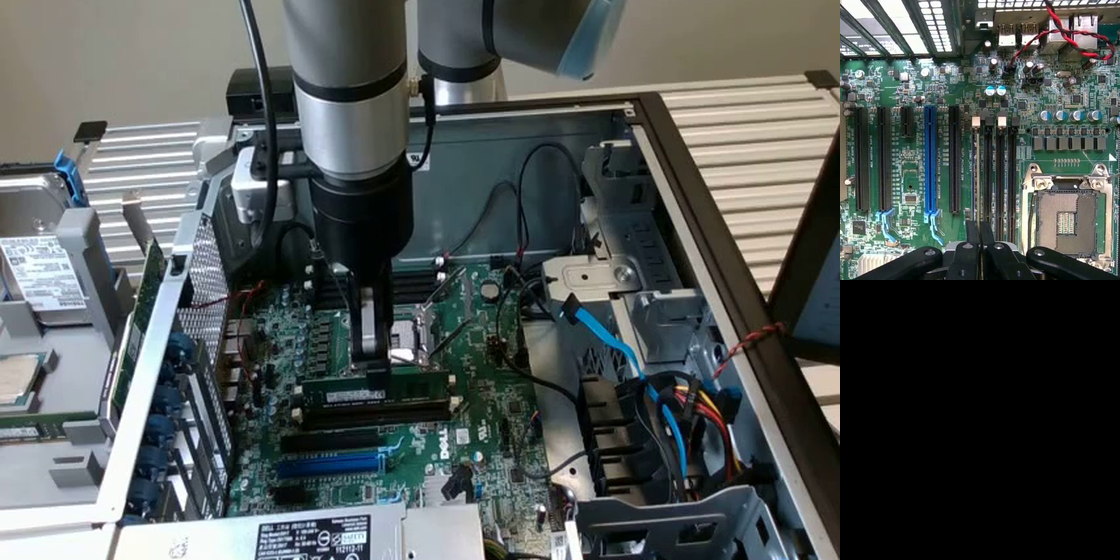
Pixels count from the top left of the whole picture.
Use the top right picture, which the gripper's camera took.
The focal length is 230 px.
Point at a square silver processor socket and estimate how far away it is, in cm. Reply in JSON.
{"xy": [1065, 218], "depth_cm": 19.4}
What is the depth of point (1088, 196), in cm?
19.2
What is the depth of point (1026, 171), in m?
0.194
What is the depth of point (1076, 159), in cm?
19.3
